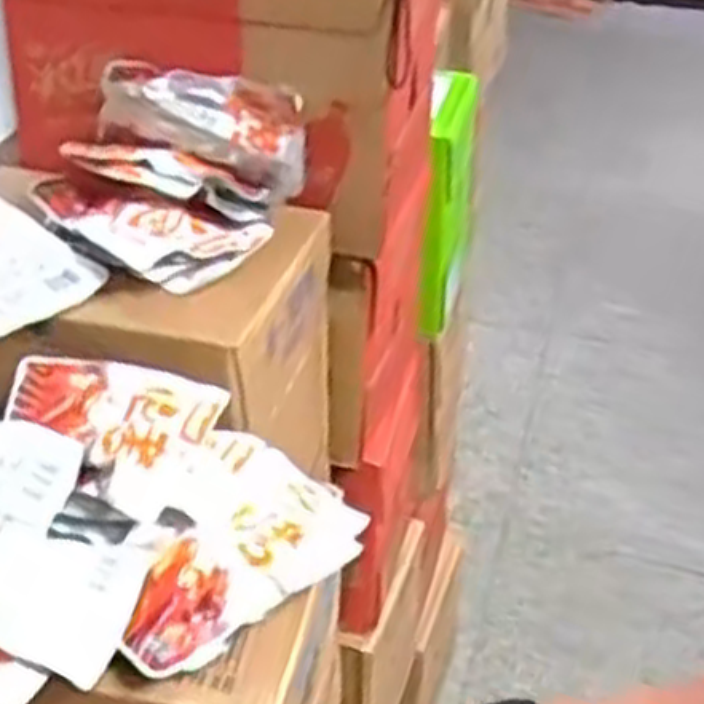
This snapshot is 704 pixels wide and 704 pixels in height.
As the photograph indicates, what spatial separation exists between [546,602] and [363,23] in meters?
1.17

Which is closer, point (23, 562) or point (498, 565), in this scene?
point (23, 562)

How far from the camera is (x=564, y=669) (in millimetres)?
1739

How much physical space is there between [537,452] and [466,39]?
83.0cm

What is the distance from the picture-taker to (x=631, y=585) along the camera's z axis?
1.80 metres

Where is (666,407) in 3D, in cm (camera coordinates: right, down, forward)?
(55.3, 9.7, 215.8)

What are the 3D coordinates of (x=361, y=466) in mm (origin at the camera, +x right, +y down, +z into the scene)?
(8, 100, 1056)

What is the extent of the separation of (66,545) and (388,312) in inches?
16.12

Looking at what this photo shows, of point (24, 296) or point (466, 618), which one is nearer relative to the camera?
point (24, 296)

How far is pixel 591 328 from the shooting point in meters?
2.34

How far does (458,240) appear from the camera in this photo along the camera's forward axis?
1187mm

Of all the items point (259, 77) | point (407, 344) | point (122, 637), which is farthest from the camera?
point (407, 344)

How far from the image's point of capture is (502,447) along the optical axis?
2059 mm

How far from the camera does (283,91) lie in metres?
0.84

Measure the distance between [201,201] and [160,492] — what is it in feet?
0.71

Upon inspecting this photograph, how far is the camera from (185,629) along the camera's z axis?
25.88 inches

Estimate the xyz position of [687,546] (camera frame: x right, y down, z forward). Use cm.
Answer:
(50.3, 29.2, 185.7)

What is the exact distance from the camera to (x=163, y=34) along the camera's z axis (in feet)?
2.83

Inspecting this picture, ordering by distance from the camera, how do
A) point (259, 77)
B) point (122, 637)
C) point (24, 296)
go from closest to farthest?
1. point (122, 637)
2. point (24, 296)
3. point (259, 77)

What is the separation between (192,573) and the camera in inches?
27.21

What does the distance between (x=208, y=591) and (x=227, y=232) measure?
0.26 m

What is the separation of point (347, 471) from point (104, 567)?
396 millimetres

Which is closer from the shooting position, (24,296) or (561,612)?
(24,296)
